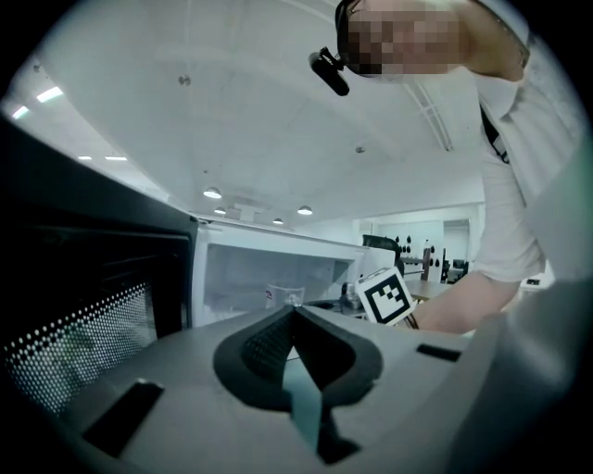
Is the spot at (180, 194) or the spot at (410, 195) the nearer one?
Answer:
the spot at (410, 195)
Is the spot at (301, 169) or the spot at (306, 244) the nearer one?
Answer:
the spot at (306, 244)
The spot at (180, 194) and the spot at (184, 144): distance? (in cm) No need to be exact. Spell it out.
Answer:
one hundred ninety centimetres
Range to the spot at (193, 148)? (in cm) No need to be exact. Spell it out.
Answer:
three hundred centimetres
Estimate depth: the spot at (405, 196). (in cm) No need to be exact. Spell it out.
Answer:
two hundred eighty-nine centimetres
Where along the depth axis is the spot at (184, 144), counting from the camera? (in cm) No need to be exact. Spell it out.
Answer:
two hundred eighty-two centimetres
